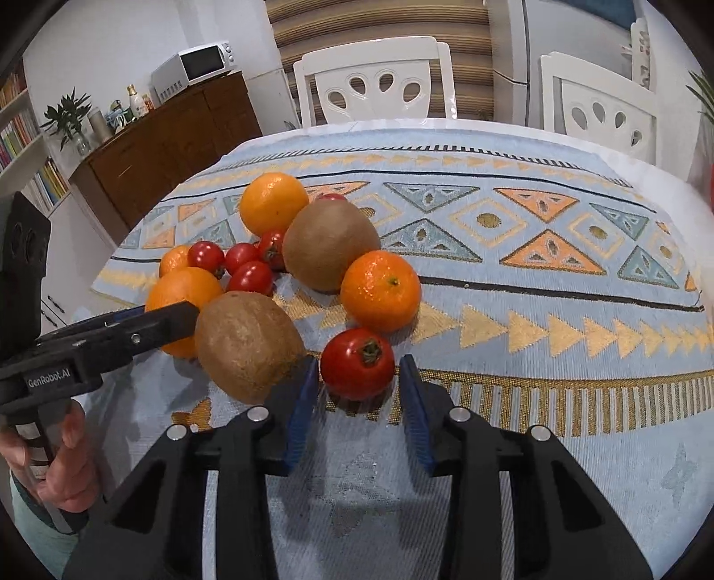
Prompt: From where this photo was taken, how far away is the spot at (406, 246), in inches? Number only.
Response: 7.4

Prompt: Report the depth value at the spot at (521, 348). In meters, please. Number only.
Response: 0.127

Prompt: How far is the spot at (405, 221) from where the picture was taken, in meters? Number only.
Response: 0.203

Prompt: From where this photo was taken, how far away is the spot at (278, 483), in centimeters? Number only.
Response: 10.6

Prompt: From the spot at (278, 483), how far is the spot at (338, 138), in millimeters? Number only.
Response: 427

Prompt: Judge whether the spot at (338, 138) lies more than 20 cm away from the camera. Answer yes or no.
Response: yes

